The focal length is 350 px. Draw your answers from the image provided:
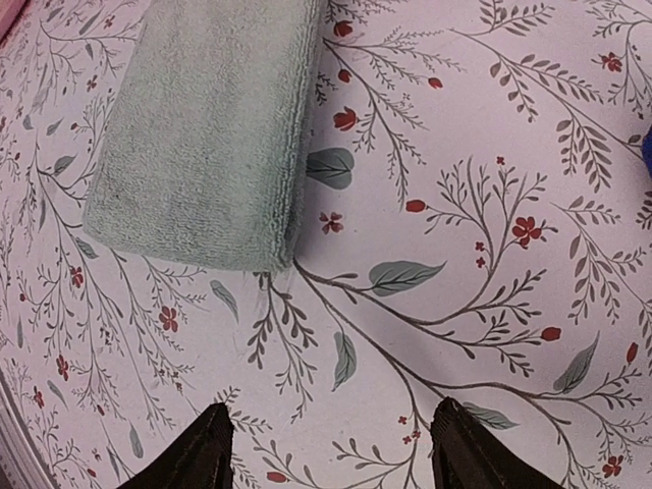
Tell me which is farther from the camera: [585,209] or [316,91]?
[316,91]

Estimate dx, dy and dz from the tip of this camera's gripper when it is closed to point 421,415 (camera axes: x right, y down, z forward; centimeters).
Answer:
(4.1, 2.5, 4.5)

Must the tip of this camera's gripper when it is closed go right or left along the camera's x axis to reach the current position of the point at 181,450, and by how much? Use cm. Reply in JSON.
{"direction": "left", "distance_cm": 3.5}

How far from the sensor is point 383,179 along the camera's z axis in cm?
15.0

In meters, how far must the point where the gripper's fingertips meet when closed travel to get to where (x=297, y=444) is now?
0.075

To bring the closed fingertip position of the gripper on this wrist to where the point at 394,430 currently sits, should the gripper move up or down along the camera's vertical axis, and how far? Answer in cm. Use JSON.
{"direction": "down", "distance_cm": 3.3}

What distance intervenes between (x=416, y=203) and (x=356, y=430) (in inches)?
4.21

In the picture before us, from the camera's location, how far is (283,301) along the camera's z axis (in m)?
0.157

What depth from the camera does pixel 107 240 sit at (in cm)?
17.4

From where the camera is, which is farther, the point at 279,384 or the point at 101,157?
the point at 101,157

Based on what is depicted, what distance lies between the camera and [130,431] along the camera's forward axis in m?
0.175

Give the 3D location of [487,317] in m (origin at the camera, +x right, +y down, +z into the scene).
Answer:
(0.068, 0.032, 0.136)

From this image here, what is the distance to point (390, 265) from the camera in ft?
0.482

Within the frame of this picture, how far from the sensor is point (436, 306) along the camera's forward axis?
0.463 ft

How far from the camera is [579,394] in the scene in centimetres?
12.1

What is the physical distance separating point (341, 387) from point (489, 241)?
9.2 cm

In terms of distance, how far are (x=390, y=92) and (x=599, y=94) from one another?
111 millimetres

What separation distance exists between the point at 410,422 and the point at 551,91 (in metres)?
0.171

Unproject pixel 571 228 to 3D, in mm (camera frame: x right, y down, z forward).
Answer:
(109, -6, 129)

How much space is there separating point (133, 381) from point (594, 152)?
27.8 centimetres

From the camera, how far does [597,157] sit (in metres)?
0.127

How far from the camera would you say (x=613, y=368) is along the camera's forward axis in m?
0.118

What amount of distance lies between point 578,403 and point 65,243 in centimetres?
32.1

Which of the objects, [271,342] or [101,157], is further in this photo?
[101,157]

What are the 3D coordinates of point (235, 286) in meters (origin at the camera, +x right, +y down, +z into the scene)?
(-0.044, 0.022, 0.163)
